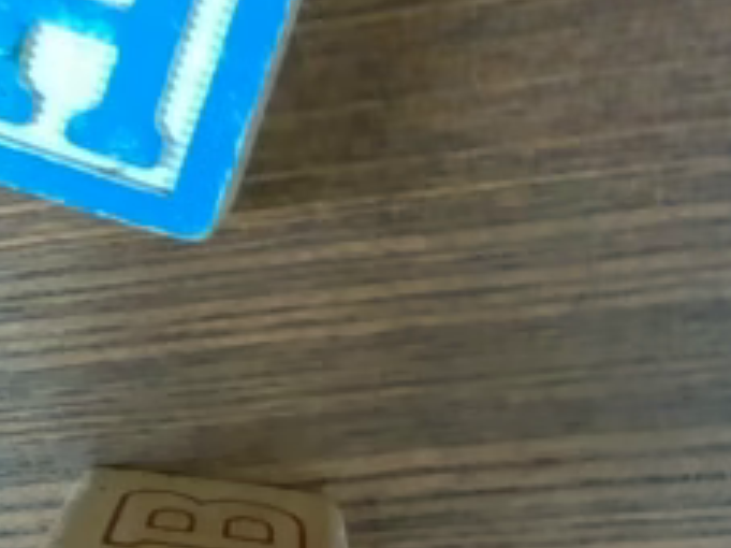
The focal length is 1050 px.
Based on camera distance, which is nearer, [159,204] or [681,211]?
[159,204]

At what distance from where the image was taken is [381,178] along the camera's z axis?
4.65 inches

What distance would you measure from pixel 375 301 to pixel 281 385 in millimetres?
14

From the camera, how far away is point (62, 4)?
0.276ft

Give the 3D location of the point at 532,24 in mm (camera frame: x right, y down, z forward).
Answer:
(17, -26, 118)

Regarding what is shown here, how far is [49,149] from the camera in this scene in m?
0.086

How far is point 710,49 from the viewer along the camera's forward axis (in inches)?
4.69

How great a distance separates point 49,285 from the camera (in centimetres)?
11.6

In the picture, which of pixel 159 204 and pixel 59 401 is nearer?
pixel 159 204

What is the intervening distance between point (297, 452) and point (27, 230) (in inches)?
1.59

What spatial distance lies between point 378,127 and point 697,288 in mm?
39

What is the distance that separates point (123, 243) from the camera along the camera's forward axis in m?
0.116

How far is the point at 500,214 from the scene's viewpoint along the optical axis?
0.392 ft

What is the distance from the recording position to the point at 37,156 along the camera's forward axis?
8.5cm

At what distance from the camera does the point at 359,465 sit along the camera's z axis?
0.399 ft

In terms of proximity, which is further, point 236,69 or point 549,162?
point 549,162

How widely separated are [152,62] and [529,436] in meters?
0.063

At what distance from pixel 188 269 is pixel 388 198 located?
2.4 centimetres

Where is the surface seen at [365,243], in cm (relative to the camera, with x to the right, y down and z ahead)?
(-0.1, -0.3, 11.9)

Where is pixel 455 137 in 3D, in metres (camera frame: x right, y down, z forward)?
(0.009, -0.015, 0.119)
